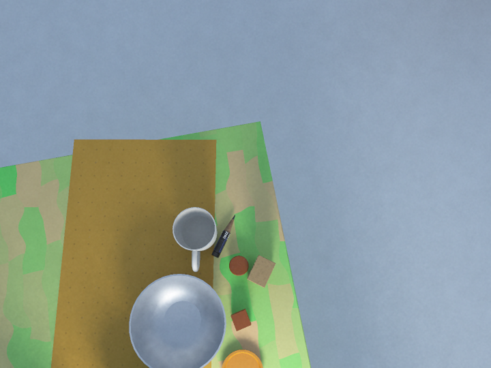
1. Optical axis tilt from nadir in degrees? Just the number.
12
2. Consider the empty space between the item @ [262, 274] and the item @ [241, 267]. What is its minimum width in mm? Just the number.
6
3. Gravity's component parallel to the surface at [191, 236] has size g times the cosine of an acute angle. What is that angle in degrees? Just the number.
90
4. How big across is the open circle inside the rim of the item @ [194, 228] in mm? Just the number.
78
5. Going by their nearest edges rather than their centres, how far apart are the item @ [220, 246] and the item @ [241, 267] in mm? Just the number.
25
